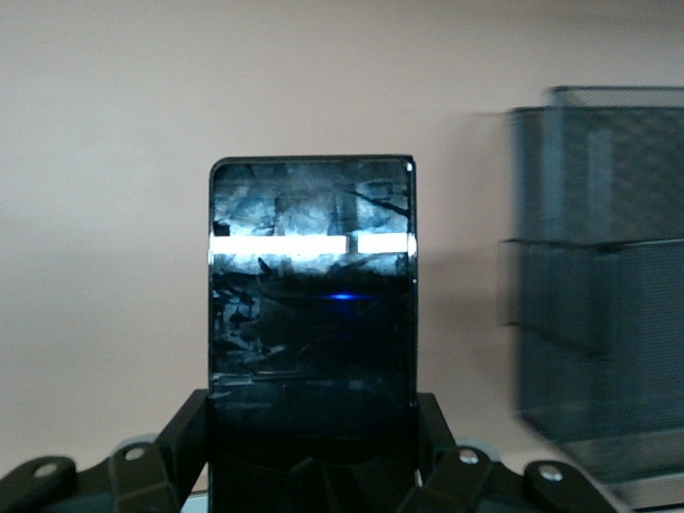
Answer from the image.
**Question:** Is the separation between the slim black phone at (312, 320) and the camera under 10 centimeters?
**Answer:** No

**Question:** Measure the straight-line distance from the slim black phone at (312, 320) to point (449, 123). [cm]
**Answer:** Roughly 34.0 centimeters in a straight line.

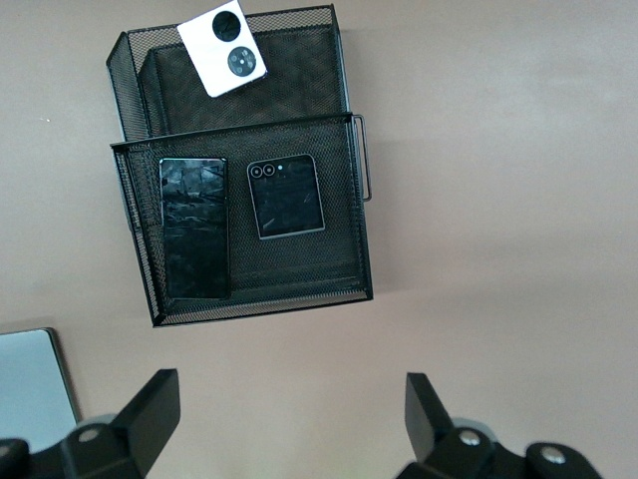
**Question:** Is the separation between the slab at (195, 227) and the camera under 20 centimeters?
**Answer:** No

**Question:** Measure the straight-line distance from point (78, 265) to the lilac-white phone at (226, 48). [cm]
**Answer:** Roughly 38.3 centimeters in a straight line.

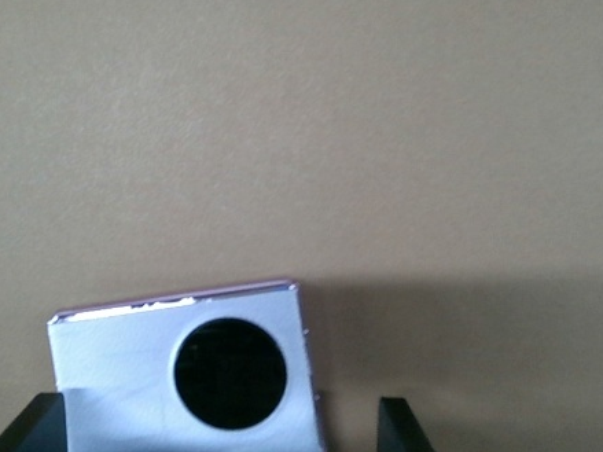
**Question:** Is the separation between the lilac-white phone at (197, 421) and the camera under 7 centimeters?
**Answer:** No

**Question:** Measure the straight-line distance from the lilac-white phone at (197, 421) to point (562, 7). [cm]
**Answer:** Roughly 16.5 centimeters in a straight line.

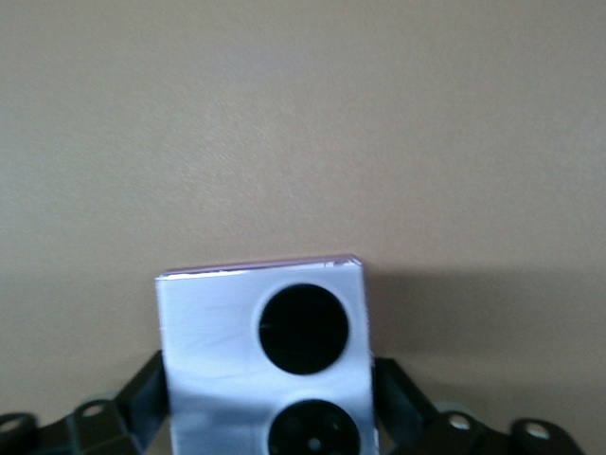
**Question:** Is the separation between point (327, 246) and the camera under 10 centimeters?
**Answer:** No

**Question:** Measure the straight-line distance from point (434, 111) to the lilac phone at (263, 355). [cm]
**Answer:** Roughly 11.2 centimeters in a straight line.

